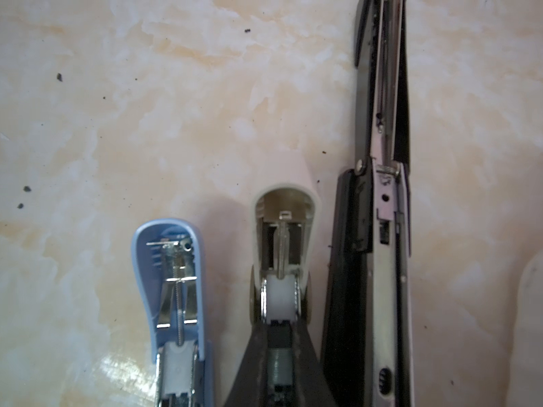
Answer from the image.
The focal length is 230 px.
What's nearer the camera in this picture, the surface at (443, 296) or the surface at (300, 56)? The surface at (443, 296) is in front.
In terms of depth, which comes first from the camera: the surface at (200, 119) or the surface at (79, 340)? The surface at (79, 340) is the nearer one.
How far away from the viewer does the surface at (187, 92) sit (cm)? 15 centimetres from the camera.
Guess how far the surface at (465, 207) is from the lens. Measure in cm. Close to 13 centimetres.
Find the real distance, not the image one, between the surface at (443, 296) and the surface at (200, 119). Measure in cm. Just about 17 centimetres.
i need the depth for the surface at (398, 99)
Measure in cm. Depth: 12 centimetres.
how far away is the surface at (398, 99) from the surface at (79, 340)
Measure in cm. I'd say 20 centimetres.
